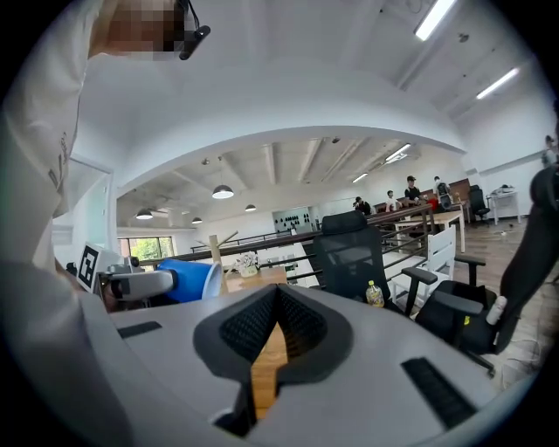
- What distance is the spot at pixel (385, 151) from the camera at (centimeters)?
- I'd estimate 390.0 cm.
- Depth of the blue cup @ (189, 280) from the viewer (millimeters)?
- It's 123 mm away.
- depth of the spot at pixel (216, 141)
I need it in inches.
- Roughly 50.8 in.
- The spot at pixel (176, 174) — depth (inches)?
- About 136.9 in from the camera.
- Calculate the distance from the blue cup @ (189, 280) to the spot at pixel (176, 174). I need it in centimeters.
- roughly 493.7 cm
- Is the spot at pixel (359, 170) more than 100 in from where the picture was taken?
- Yep
